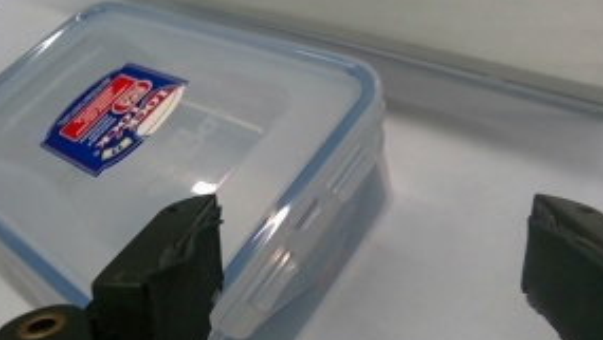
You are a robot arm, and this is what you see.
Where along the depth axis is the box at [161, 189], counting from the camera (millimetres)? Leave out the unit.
160

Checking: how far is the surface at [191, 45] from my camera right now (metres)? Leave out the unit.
0.209

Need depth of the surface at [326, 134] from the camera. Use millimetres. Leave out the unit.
156

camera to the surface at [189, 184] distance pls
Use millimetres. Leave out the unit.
158

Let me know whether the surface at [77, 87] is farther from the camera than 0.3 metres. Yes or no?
no

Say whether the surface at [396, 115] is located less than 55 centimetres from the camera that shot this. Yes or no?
yes

